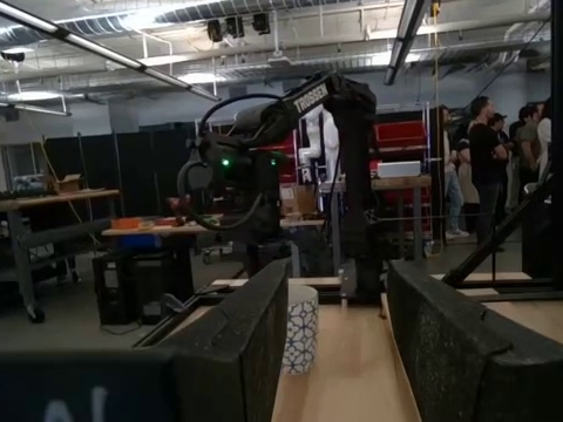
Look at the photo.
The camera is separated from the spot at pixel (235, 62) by 4.91 metres.
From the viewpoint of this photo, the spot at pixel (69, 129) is 5.05 metres away.
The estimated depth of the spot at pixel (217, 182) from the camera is 0.49 metres.
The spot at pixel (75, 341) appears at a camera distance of 2.68 metres.
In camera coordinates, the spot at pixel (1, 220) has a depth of 3.54 metres.
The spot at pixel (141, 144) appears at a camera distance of 4.45 metres.
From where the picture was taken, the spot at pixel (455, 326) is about 0.07 metres away.
